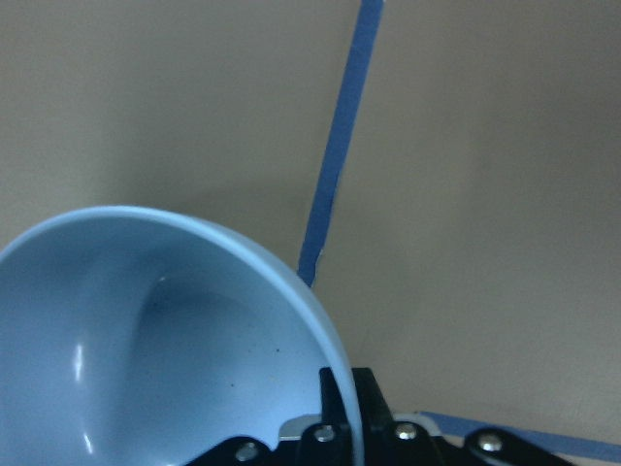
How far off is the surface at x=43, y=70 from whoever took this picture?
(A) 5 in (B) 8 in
(B)
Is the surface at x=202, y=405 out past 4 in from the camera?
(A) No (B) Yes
(B)
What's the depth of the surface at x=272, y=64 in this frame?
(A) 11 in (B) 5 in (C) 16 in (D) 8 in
(D)
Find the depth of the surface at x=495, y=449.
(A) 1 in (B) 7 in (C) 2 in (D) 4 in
(D)
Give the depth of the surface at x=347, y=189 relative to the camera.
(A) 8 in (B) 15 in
(A)
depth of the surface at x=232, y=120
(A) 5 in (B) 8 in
(B)
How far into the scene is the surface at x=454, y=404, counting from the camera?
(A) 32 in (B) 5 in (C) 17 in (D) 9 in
(D)
